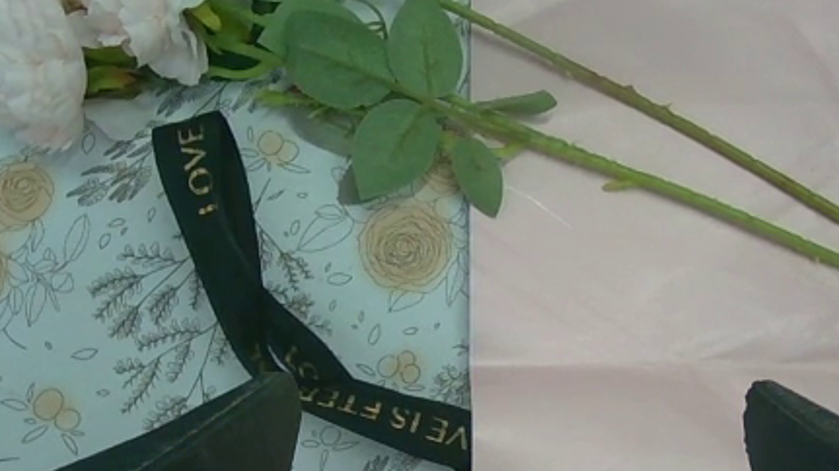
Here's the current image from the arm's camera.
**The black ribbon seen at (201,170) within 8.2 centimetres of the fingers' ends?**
no

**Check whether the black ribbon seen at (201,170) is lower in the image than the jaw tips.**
no

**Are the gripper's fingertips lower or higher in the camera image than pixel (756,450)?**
higher

